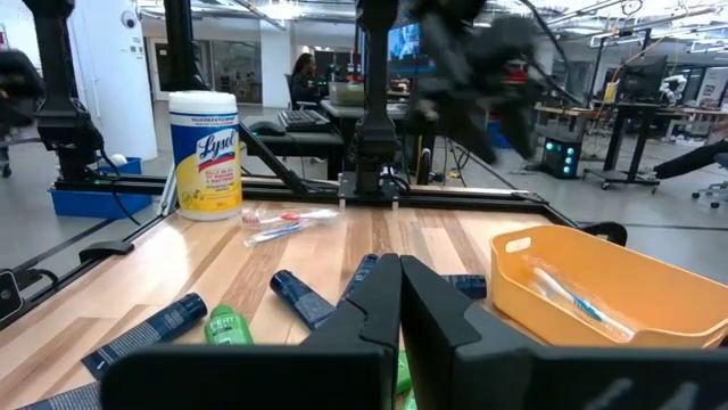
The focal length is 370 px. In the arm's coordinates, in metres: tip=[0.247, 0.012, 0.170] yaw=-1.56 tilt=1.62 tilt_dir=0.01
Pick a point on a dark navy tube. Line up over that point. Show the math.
Dark navy tube: pixel (163, 328)
Spot straight below the gripper: below the image
Error right in the image ≈ -0.192 m
Error up in the image ≈ 0.197 m
Image right, in the arm's axes = (cos(yaw), sin(yaw)) = (cos(-1.56), sin(-1.56)) = (0.011, -1.000)
Image up, in the arm's axes = (-sin(yaw), cos(yaw)) = (1.000, 0.011)
Move = error right * image right + error up * image up = -0.192 * (0.011, -1.000) + 0.197 * (1.000, 0.011) = (0.195, 0.194) m
New position = tip + move = (0.247, 0.012) + (0.195, 0.194) = (0.442, 0.206) m
Length of the move = sqrt(0.195^2 + 0.194^2) = 0.275 m
Lined up before the move (within 0.02 m)? 0.275 >= 0.02, so no
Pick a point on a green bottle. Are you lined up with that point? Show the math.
Green bottle: pixel (225, 329)
Spot straight below the gripper: below the image
Error right in the image ≈ -0.129 m
Error up in the image ≈ 0.187 m
Image right, in the arm's axes = (cos(yaw), sin(yaw)) = (cos(-1.56), sin(-1.56)) = (0.011, -1.000)
Image up, in the arm's axes = (-sin(yaw), cos(yaw)) = (1.000, 0.011)
Move = error right * image right + error up * image up = -0.129 * (0.011, -1.000) + 0.187 * (1.000, 0.011) = (0.186, 0.131) m
New position = tip + move = (0.247, 0.012) + (0.186, 0.131) = (0.433, 0.143) m
Length of the move = sqrt(0.186^2 + 0.131^2) = 0.228 m
Lined up (within 0.02 m)? 0.228 >= 0.02, so no
